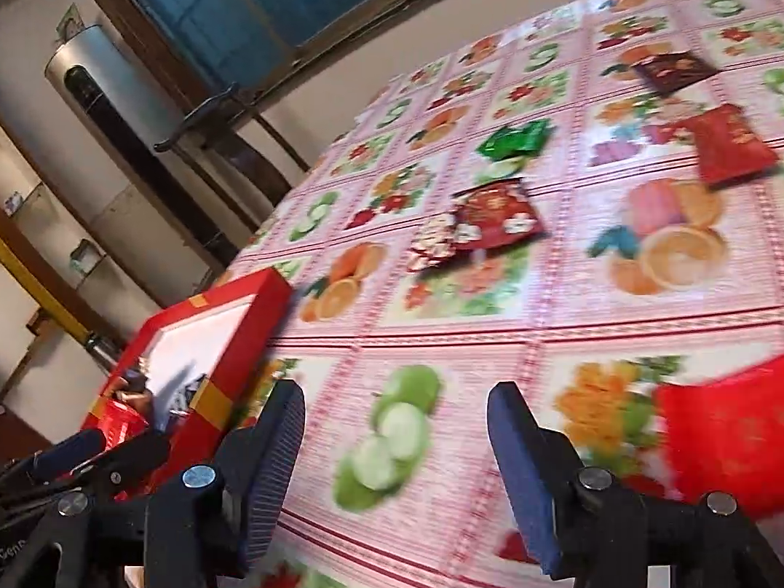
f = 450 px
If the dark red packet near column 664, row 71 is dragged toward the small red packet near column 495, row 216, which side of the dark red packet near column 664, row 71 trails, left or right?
right
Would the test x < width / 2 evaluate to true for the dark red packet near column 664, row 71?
no
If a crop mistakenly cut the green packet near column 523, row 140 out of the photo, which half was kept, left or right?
left
